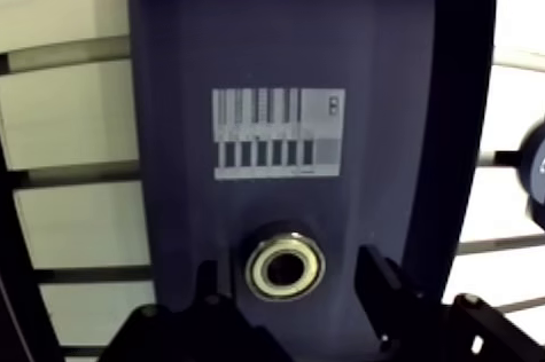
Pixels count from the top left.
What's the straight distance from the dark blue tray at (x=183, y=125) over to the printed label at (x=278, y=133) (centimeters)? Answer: Approximately 3.6 cm.
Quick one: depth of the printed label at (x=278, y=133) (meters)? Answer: Approximately 0.163 m.
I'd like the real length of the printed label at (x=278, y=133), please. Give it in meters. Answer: Approximately 0.050 m.
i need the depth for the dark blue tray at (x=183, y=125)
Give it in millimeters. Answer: Approximately 159 mm.
